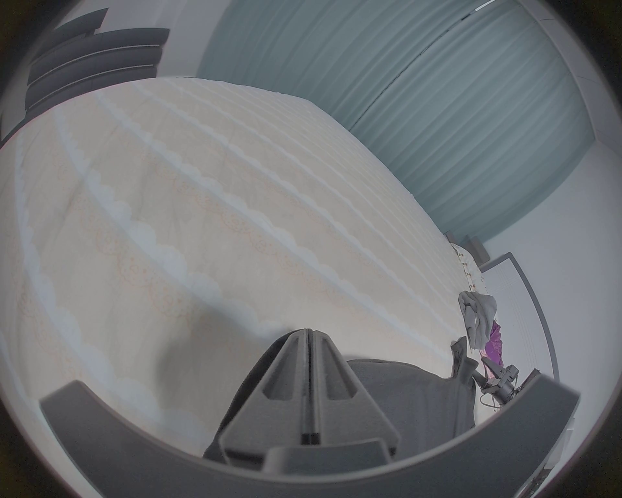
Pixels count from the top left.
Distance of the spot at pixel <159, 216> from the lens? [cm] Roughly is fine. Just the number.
10
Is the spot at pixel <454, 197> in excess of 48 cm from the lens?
yep
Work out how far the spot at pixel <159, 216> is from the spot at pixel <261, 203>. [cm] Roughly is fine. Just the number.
9
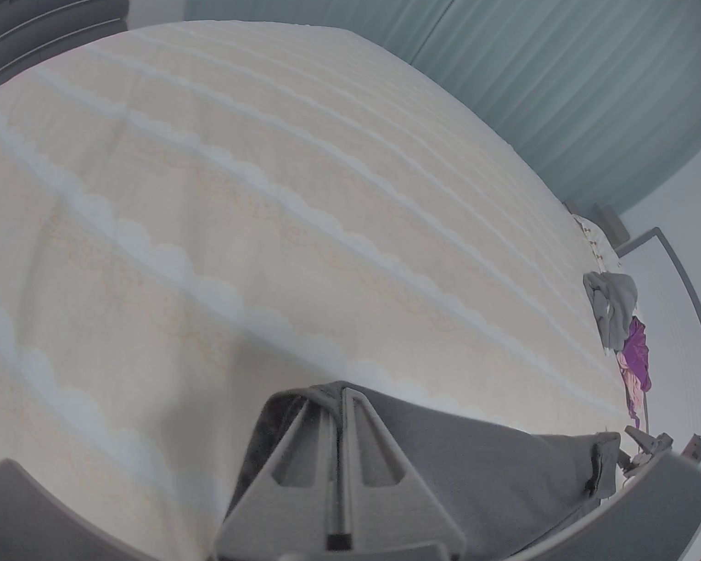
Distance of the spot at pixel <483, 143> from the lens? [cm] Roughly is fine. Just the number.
53
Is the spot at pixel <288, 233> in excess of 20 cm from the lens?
nope
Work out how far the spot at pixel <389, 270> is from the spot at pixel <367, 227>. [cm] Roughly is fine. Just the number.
3
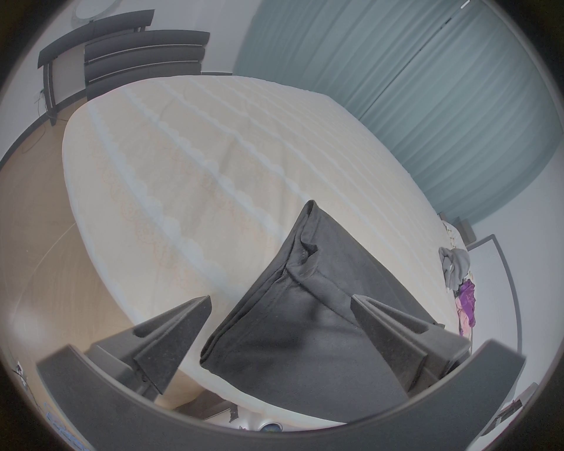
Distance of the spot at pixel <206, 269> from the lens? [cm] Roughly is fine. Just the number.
12
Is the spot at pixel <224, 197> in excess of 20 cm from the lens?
nope
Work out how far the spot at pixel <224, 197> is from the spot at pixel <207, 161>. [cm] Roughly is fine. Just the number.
6
